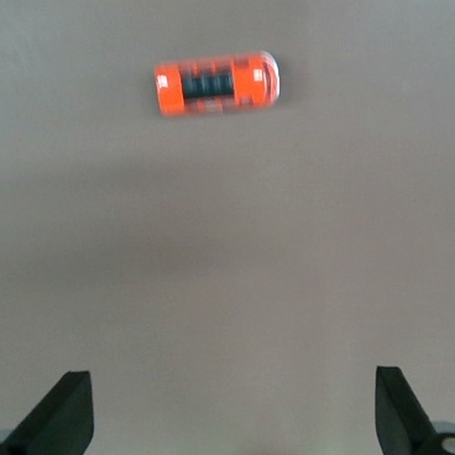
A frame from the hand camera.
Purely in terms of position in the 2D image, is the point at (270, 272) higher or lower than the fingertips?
Higher.
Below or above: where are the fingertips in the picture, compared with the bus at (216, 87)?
Below.
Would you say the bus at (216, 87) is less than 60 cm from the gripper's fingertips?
Yes.
